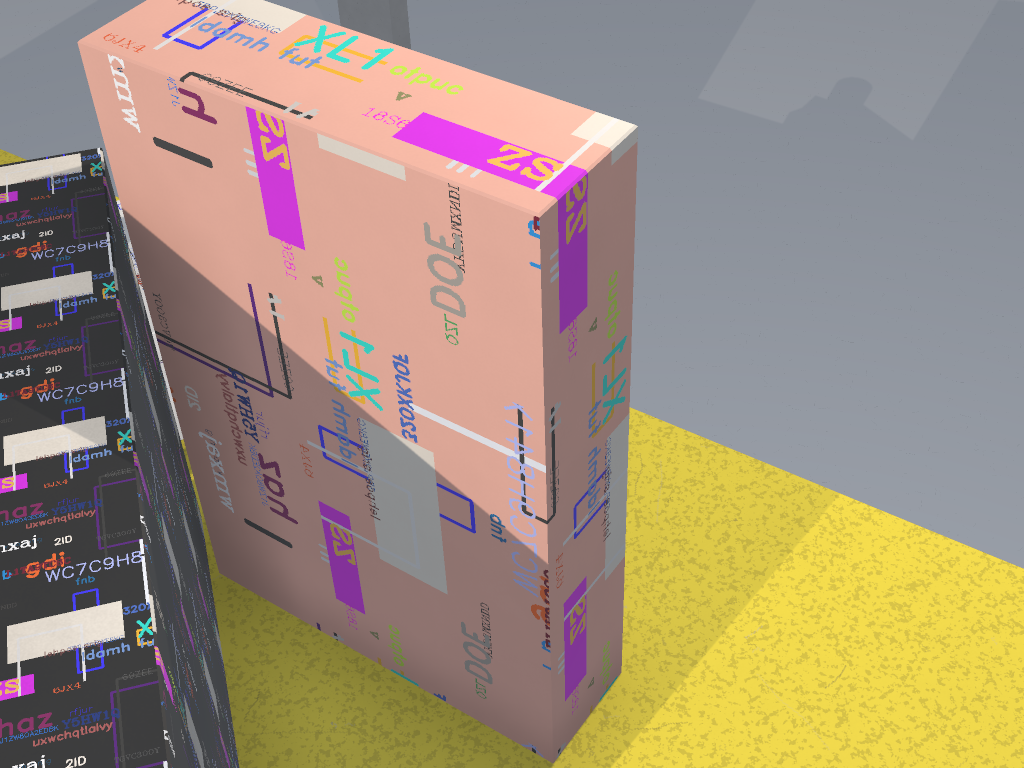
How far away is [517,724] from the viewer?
611 millimetres

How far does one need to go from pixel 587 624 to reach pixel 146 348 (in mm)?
209

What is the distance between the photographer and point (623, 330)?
50.2 centimetres

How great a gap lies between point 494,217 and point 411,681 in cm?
28.4

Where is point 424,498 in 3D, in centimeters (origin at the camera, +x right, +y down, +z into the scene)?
(-3.3, 4.3, 54.6)

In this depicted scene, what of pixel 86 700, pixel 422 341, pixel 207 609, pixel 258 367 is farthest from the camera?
pixel 207 609

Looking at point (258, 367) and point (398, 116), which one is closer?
point (398, 116)

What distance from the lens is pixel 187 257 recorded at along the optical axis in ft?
1.778

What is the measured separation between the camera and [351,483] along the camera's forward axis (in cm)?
57.1

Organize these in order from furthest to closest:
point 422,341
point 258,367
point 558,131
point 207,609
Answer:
1. point 207,609
2. point 258,367
3. point 422,341
4. point 558,131

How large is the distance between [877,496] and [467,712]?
49.81 inches

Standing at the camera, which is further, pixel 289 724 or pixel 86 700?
pixel 289 724

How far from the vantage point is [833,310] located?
2.065 m

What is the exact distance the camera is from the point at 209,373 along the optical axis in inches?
23.03

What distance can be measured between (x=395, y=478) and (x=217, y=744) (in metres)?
0.116

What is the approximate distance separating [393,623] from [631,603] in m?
0.119

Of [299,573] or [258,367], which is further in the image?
[299,573]

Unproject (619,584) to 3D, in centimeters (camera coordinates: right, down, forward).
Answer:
(4.4, 8.3, 59.9)

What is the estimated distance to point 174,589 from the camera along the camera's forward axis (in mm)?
483

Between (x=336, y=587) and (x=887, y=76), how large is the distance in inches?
82.95

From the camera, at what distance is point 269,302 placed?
528 mm

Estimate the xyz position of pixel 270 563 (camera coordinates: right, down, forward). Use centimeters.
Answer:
(-10.9, 8.1, 65.6)

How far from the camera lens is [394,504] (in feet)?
1.843
